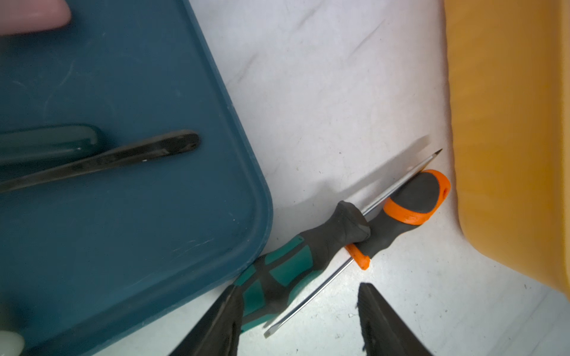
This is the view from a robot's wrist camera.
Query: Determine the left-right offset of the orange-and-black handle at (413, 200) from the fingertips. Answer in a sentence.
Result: Measured sideways from the fingers, the position of the orange-and-black handle at (413, 200) is 0.073 m right.
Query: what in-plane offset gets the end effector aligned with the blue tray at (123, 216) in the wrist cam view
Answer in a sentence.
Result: Before approaching the blue tray at (123, 216), the arm must first move 0.091 m left and 0.024 m up.
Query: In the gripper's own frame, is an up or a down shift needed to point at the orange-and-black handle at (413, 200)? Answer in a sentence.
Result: In the gripper frame, the vertical direction toward the orange-and-black handle at (413, 200) is up.
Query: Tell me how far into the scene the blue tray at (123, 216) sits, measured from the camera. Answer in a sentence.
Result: The distance from the camera to the blue tray at (123, 216) is 0.106 m.
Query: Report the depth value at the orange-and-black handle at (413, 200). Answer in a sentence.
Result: Along the camera's viewing axis, the orange-and-black handle at (413, 200) is 0.123 m out.
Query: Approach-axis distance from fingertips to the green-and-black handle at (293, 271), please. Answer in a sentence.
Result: The approach depth from the fingertips to the green-and-black handle at (293, 271) is about 0.011 m.
